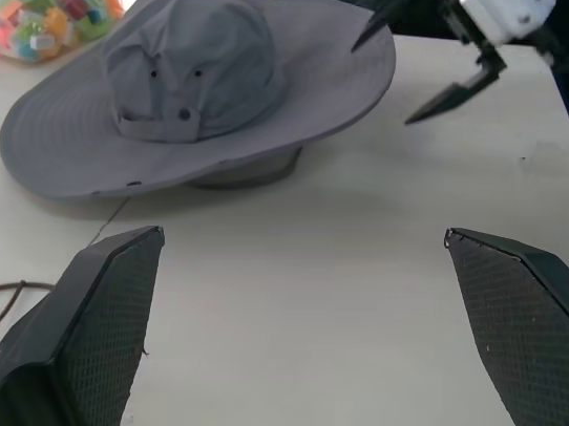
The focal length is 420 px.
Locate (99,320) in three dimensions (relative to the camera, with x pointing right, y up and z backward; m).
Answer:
(-0.030, -0.017, -0.065)

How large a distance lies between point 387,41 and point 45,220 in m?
0.340

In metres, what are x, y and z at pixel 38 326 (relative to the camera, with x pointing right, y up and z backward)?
(-0.036, -0.017, -0.059)

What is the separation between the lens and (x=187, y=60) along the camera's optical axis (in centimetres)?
34.9

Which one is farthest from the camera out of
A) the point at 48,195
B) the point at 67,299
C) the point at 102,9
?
the point at 102,9

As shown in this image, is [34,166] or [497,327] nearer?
[497,327]

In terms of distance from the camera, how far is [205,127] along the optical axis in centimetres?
37.0

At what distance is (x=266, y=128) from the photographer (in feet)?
1.204

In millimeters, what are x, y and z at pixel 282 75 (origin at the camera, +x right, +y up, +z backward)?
(-2, 141, -422)

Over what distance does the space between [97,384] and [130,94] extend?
353 mm

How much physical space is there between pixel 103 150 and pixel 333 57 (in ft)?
0.813

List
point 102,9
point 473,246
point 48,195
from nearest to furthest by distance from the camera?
point 473,246, point 48,195, point 102,9

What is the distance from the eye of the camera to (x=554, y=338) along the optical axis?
6.6 cm

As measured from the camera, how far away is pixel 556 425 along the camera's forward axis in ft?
0.217

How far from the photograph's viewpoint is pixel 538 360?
7.1 cm

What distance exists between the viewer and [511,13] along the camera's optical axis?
0.794ft

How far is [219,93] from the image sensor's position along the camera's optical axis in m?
0.365

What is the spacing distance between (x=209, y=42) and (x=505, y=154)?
29.2 centimetres

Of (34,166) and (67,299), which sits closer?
(67,299)

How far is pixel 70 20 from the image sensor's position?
566 millimetres

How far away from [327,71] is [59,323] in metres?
0.400

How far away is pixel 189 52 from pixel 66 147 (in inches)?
5.77

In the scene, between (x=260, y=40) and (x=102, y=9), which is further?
(x=102, y=9)
